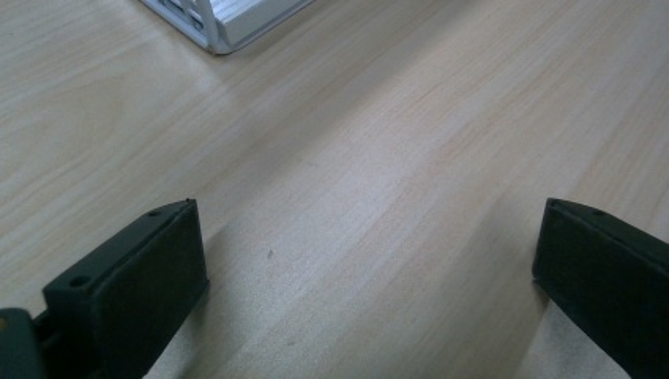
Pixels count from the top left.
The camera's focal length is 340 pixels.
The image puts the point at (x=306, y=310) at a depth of five inches.
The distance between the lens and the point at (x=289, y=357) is five inches.
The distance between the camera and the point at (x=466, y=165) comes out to six inches.
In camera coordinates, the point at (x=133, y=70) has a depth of seven inches.
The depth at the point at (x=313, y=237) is five inches.
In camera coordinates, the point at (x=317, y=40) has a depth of seven inches.
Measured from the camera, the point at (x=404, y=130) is six inches away.
